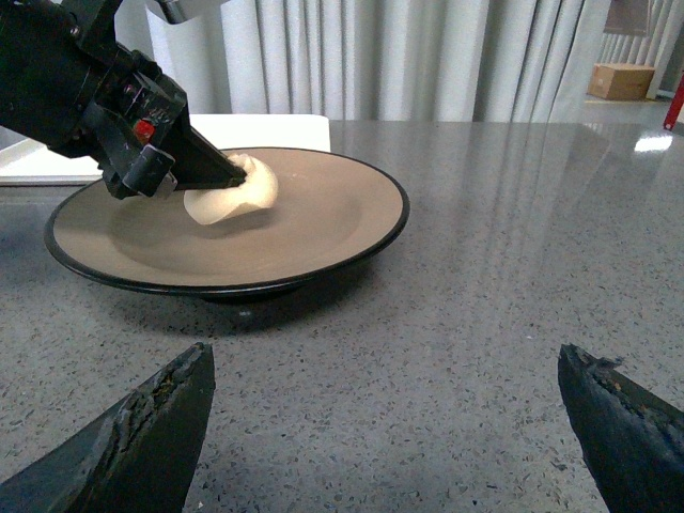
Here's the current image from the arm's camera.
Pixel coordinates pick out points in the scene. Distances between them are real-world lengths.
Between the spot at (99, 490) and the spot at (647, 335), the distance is 28 cm.
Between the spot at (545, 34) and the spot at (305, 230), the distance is 56 cm.
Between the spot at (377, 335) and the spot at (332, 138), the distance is 42 cm.
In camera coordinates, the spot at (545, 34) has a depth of 63 cm.
